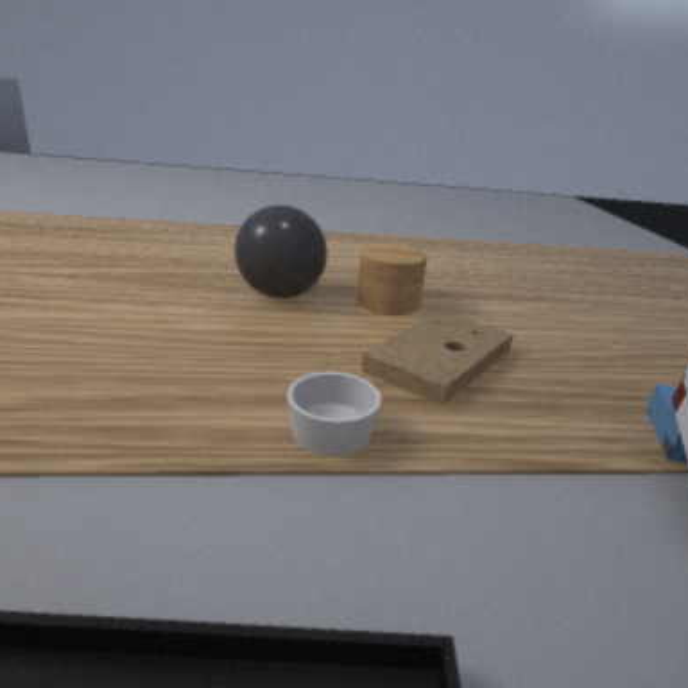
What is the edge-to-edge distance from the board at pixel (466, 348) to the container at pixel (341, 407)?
3.2 centimeters.

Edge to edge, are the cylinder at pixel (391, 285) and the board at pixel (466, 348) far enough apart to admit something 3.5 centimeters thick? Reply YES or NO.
NO.

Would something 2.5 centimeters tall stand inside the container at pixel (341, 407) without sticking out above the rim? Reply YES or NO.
NO.

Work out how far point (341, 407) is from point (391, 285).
11.8 centimeters.

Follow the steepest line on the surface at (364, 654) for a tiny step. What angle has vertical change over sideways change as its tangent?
90 deg.

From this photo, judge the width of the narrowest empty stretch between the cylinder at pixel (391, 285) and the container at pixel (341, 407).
11.1 centimeters.

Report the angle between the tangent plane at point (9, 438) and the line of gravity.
90 deg.

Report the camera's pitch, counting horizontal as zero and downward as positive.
26 deg.

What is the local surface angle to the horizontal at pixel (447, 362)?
0 deg.

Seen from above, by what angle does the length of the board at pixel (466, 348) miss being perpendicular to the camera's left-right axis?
36 deg.

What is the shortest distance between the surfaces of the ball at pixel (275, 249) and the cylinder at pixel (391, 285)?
2.1 centimeters.

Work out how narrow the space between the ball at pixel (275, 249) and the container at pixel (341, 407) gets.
10.4 centimeters.

